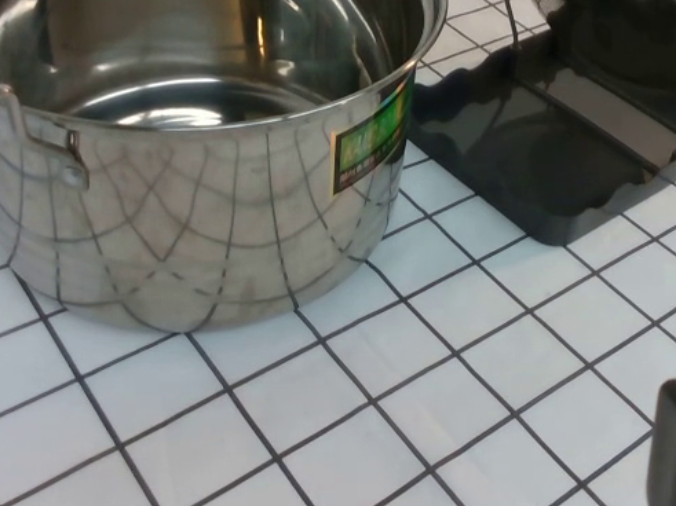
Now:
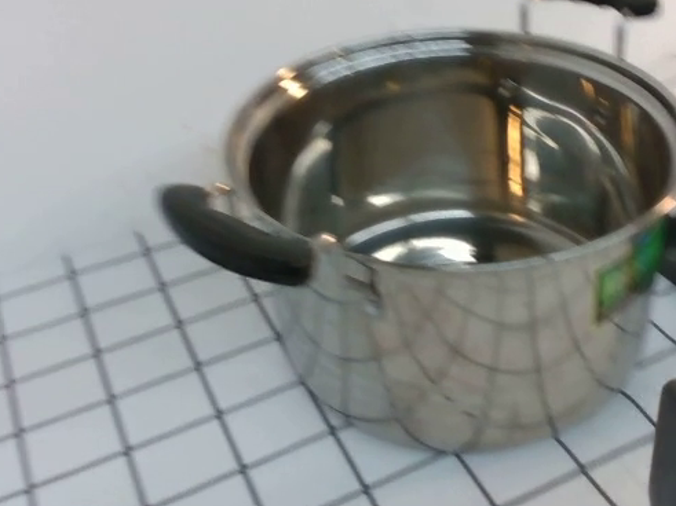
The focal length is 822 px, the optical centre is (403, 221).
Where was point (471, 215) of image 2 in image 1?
[215, 82]
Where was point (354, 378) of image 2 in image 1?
[66, 259]
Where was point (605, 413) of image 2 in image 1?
[347, 283]
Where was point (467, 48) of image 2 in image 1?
out of view
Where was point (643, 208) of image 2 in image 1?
[391, 70]
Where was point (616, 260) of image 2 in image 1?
[356, 122]
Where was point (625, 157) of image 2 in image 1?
[375, 20]
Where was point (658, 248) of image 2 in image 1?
[402, 111]
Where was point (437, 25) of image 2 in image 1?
out of view
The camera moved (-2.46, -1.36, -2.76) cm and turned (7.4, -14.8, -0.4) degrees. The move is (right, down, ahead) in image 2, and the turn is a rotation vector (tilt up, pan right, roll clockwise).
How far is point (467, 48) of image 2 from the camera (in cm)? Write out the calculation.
Same point in image 1: out of view, so can't triangulate
Depth ≈ 49.6 cm
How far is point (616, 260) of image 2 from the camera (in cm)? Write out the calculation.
Same point in image 1: (356, 122)
Lens distortion: small
With the camera's turn undone = (356, 122) rotated by (-7.4, 14.8, 0.4) degrees = (571, 229)
Shift in x = 571 − 616 = -45 px
Pixels from centre = 571 − 403 = 168 px
Depth = (focal length × move right − pixels from centre × move ahead) / shift = (822 × (-2.46) − 168 × (-2.76)) / (-45) = (-2022.12 − (-463.68)) / (-45) = -1558.44 / (-45) = 34.6 cm
